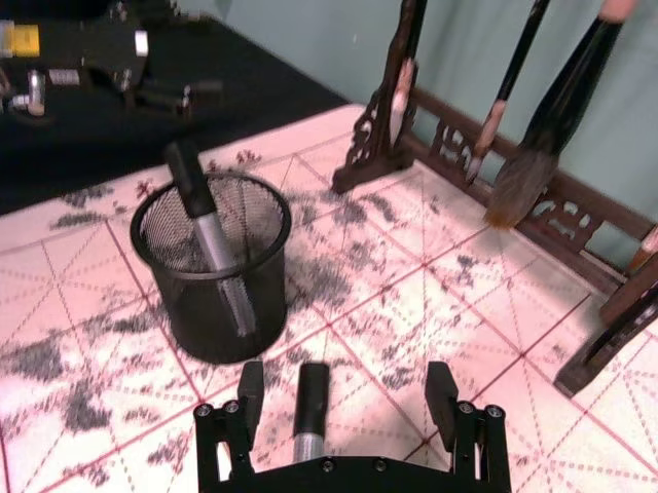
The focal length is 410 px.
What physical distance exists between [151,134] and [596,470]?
20.33 inches

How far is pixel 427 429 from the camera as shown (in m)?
0.267

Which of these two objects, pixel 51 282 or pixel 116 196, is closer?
pixel 51 282

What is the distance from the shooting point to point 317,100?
1.797 feet

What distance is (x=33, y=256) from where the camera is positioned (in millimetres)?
347

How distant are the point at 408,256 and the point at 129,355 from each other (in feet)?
0.800

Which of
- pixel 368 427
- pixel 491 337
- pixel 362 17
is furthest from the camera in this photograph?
pixel 362 17

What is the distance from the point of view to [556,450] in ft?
0.846

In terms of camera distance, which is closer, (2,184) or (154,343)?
(154,343)

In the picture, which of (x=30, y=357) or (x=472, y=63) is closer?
(x=30, y=357)

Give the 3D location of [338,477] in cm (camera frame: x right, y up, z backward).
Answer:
(0.2, -6.1, -10.6)

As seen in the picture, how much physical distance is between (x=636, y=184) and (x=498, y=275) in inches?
5.07

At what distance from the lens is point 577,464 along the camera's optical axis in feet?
0.829

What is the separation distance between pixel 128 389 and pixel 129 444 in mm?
36

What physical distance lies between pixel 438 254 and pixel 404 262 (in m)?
0.035

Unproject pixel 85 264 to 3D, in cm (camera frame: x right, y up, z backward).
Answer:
(-20.9, -1.4, -34.2)

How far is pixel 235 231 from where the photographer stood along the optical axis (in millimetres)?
292

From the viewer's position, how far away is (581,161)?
0.345m

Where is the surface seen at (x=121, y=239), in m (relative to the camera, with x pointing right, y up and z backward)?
(-0.189, 0.007, -0.363)

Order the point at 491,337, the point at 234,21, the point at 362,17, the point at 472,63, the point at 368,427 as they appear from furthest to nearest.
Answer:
1. the point at 234,21
2. the point at 362,17
3. the point at 472,63
4. the point at 491,337
5. the point at 368,427

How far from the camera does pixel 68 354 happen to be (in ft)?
0.943

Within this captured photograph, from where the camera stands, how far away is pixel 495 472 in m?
0.121

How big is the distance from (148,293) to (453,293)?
0.832ft
